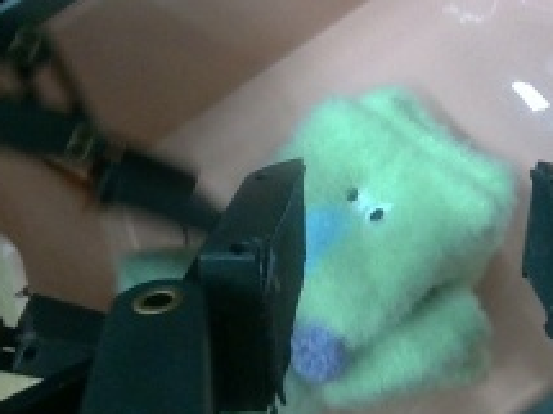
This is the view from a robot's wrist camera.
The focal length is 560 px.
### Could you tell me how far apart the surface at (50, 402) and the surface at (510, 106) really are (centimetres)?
My estimate is 18.4 centimetres.

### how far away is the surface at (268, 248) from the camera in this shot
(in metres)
It's roughly 0.075 metres from the lens.

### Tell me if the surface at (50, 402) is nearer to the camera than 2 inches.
no

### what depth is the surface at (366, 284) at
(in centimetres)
It's about 14.6 centimetres away.

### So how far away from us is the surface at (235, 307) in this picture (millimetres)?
It's 74 millimetres away.

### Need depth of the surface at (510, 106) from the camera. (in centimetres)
About 20.1 centimetres.

